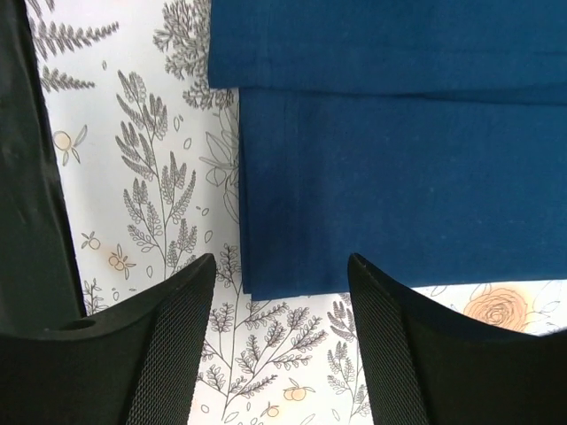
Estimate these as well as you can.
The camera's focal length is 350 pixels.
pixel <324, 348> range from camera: 20.5 cm
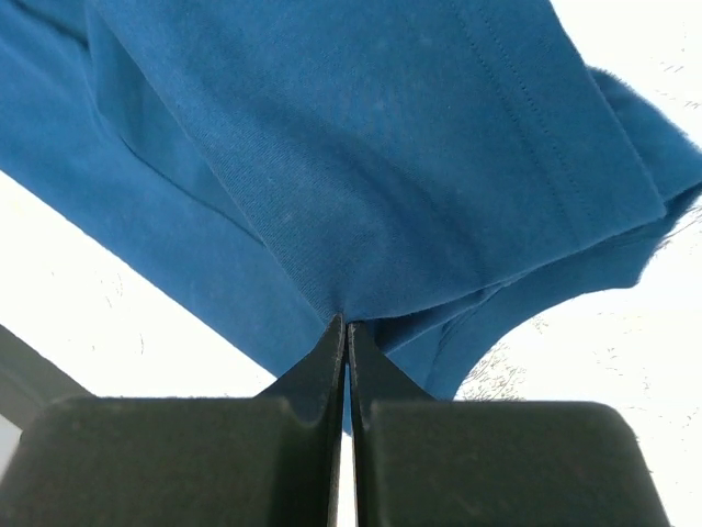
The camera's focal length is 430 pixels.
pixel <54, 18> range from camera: 19.8 cm
